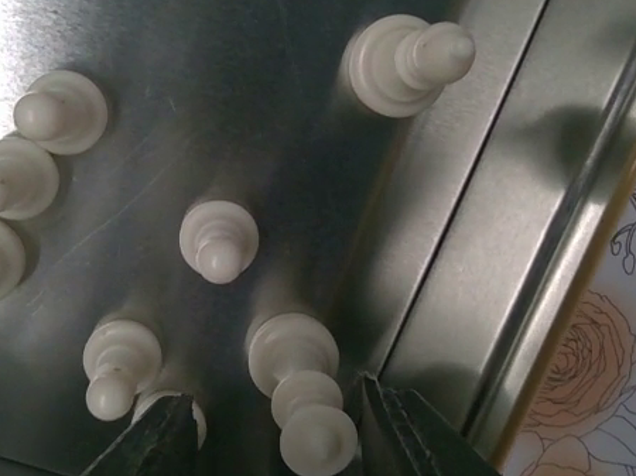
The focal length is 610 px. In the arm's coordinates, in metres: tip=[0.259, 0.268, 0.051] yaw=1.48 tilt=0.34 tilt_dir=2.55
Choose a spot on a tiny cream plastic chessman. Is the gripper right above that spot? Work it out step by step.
Tiny cream plastic chessman: pixel (293, 345)
Where the gripper would land: (279, 385)
Error right in the image: about 0.005 m
Error up in the image: about 0.003 m
Image right, in the arm's axes = (cos(yaw), sin(yaw)) = (cos(1.48), sin(1.48)) = (0.091, 0.996)
Image up, in the arm's axes = (-sin(yaw), cos(yaw)) = (-0.996, 0.091)
Move = error right * image right + error up * image up = 0.005 * (0.091, 0.996) + 0.003 * (-0.996, 0.091) = (-0.003, 0.005) m
Target = tip + move = (0.259, 0.268) + (-0.003, 0.005) = (0.256, 0.273) m
Length of the move = sqrt((-0.003)^2 + 0.005^2) = 0.006 m
Lined up (within 0.02 m)? 0.006 < 0.02, so yes
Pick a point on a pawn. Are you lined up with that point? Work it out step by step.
Pawn: pixel (409, 58)
Where the gripper would land: (279, 385)
Error right in the image: about 0.026 m
Error up in the image: about 0.060 m
Image right, in the arm's axes = (cos(yaw), sin(yaw)) = (cos(1.48), sin(1.48)) = (0.091, 0.996)
Image up, in the arm's axes = (-sin(yaw), cos(yaw)) = (-0.996, 0.091)
Move = error right * image right + error up * image up = 0.026 * (0.091, 0.996) + 0.060 * (-0.996, 0.091) = (-0.057, 0.031) m
Target = tip + move = (0.259, 0.268) + (-0.057, 0.031) = (0.202, 0.299) m
Length of the move = sqrt((-0.057)^2 + 0.031^2) = 0.065 m
Lined up (within 0.02 m)? 0.065 >= 0.02, so no
